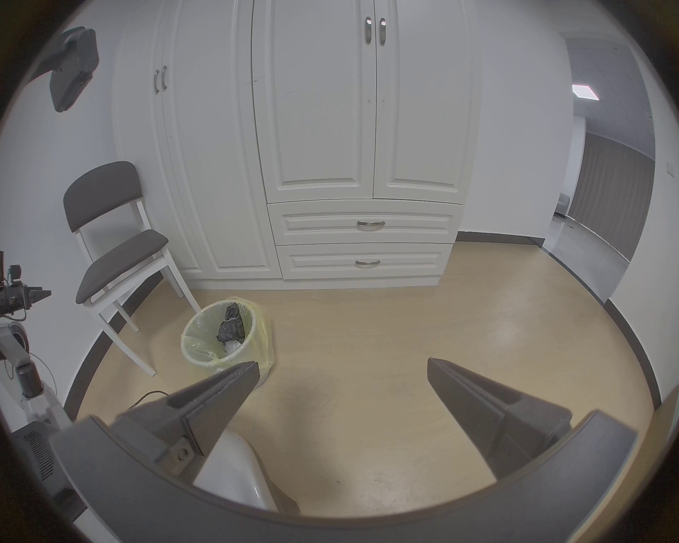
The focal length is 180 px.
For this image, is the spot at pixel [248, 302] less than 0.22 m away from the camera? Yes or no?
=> no
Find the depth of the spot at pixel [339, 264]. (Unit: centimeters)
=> It's 81.4 cm away.
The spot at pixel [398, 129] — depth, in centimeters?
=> The depth is 49.7 cm.
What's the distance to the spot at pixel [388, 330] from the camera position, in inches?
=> About 27.9 in.
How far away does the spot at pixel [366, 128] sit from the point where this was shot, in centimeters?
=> Somewhere near 49.9 cm.
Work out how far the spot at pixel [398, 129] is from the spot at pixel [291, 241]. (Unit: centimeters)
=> Around 57.7 cm, point to point.
